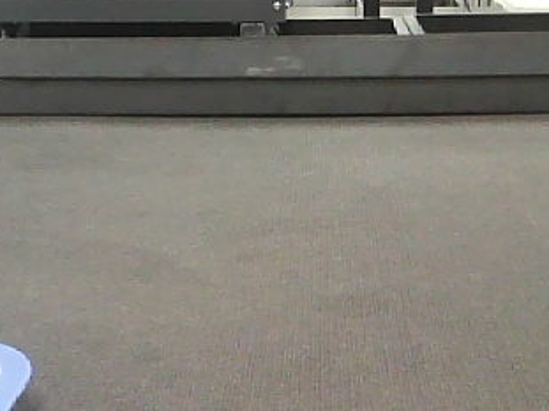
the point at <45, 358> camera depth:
46.9cm
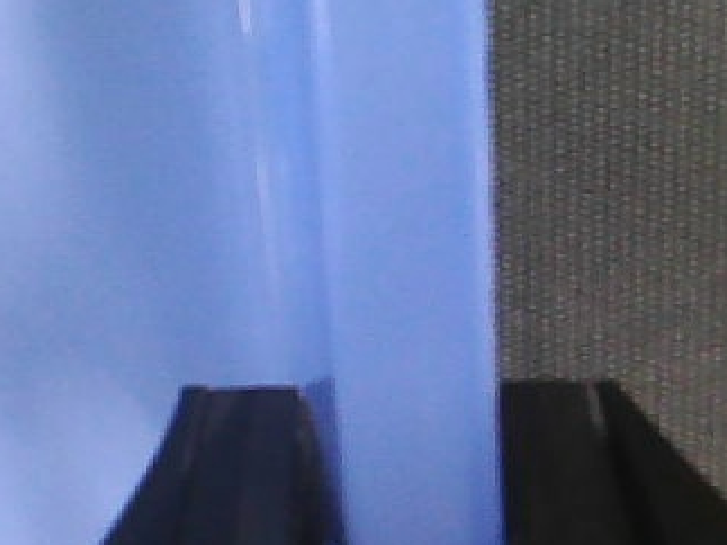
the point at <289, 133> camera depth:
13.7cm
